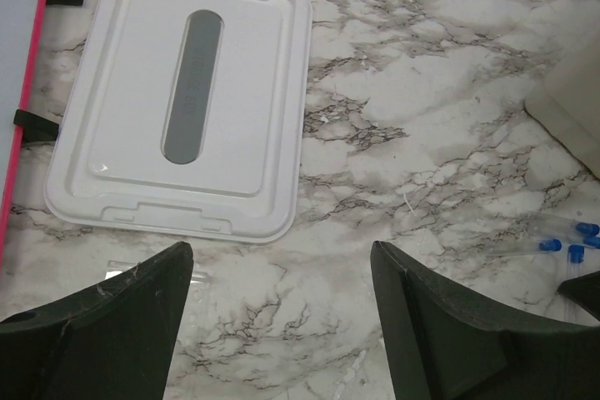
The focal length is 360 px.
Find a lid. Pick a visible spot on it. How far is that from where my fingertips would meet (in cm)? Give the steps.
Where the fingertips would meet: at (283, 250), depth ≈ 14.9 cm
Lid: at (176, 157), depth ≈ 32.1 cm
Ahead = object depth - fingertip depth = 32.1 - 14.9 = 17.2 cm
Right of the fingertips ≈ -10.4 cm
Down from the fingertips ≈ -6.0 cm
Distance = √(ahead² + right² + down²) = √(17.2² + (-10.4)² + (-6.0)²) = 21.0 cm
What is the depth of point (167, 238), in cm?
31.7
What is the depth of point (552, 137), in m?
0.411
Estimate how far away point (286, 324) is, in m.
0.313
